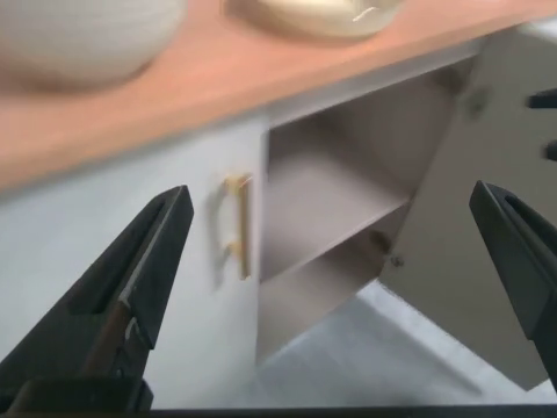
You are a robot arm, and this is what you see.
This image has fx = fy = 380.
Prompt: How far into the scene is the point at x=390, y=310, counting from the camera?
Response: Close to 98.2 centimeters.

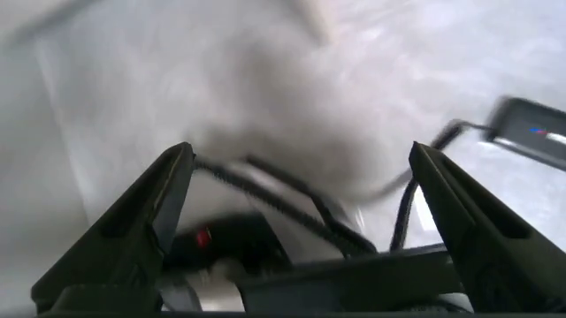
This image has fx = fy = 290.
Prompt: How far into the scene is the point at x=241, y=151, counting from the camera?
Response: Close to 75.2 centimeters.

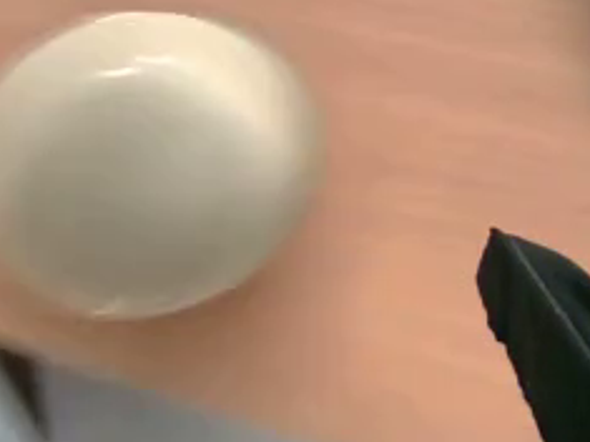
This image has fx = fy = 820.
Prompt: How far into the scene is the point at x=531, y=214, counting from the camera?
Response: Close to 32.0 centimeters.

